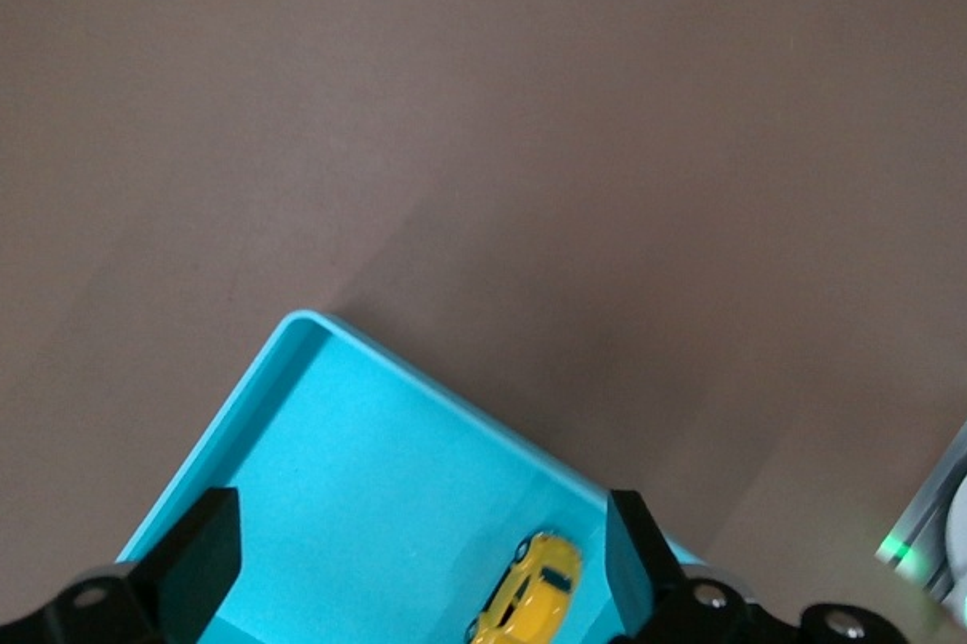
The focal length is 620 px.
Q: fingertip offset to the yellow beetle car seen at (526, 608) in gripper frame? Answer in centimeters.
Right by 5.1 cm, down by 18.5 cm, forward by 23.0 cm.
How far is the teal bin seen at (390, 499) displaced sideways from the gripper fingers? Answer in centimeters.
Left by 4.3 cm.
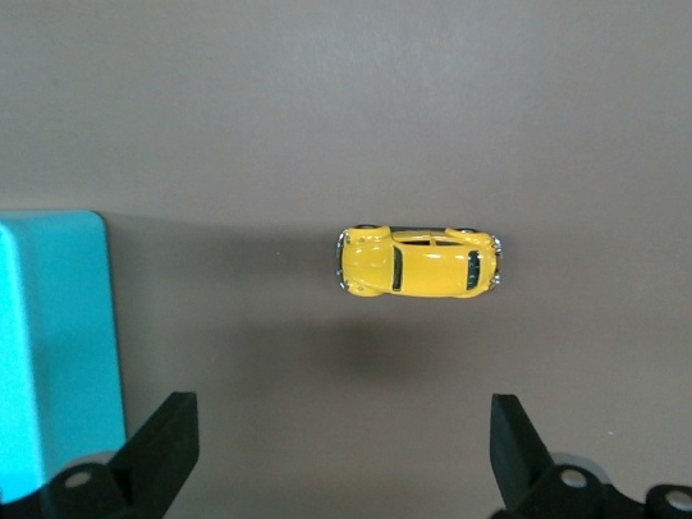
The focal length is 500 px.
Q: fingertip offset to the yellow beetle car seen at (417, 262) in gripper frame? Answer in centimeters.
Right by 3.5 cm, up by 2.0 cm, forward by 15.4 cm.
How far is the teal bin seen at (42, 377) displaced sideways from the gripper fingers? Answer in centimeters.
Left by 17.0 cm.
